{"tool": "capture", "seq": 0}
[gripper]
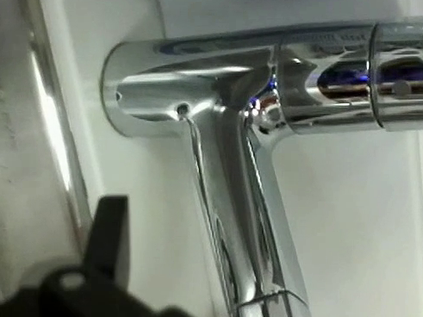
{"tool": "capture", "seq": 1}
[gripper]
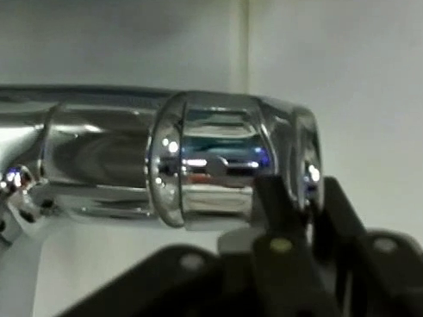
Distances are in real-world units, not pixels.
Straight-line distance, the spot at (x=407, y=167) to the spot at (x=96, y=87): 14.5 cm.
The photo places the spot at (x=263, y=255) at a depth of 12.4 cm.
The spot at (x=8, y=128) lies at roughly 26.3 cm from the camera.
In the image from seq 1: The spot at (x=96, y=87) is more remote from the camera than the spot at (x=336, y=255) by 12.9 cm.
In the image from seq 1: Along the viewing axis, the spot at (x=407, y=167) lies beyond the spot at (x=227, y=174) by 6.6 cm.
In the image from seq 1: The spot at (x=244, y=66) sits 31.2 cm from the camera.
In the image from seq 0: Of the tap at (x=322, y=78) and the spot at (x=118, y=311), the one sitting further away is the tap at (x=322, y=78).
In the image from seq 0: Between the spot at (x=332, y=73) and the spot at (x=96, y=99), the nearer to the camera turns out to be the spot at (x=332, y=73).
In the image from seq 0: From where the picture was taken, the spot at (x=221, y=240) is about 30.9 cm away.
